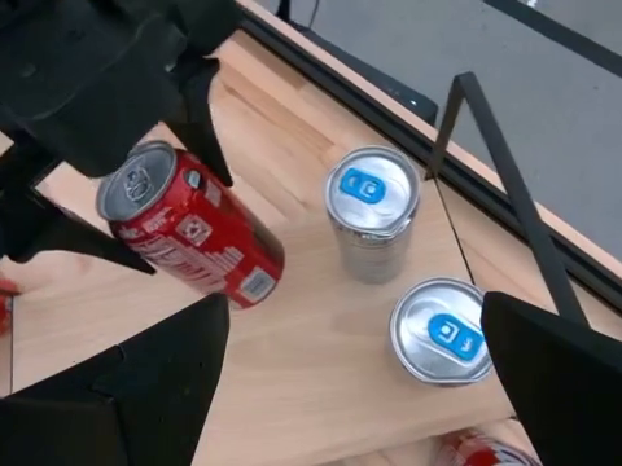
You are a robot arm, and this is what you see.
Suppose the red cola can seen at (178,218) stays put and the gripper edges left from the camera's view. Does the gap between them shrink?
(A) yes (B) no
A
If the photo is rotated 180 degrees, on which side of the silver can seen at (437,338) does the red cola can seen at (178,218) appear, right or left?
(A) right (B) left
A
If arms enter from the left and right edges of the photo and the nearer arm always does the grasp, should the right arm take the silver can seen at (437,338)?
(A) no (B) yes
B
